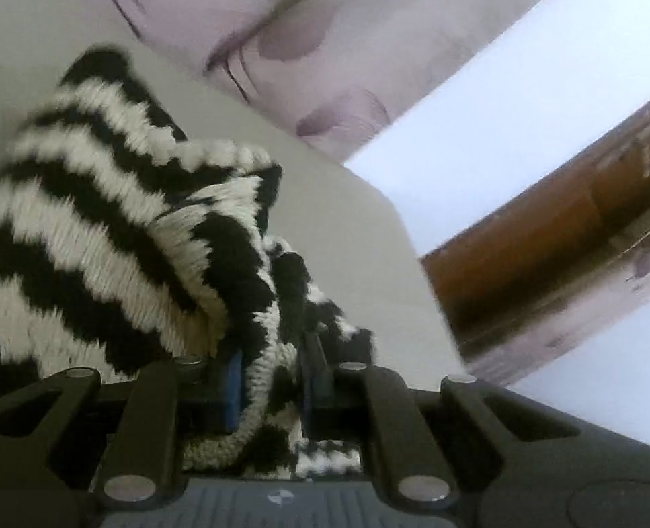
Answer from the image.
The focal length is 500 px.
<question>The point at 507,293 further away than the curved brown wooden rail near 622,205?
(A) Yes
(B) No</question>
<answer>A</answer>
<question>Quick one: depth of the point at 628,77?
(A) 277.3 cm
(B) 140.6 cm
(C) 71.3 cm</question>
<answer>C</answer>
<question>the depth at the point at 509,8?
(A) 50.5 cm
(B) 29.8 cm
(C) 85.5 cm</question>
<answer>A</answer>
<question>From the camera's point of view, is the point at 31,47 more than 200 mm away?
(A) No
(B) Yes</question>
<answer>B</answer>
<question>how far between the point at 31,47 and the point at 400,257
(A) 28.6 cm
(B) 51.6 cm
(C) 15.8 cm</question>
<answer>B</answer>
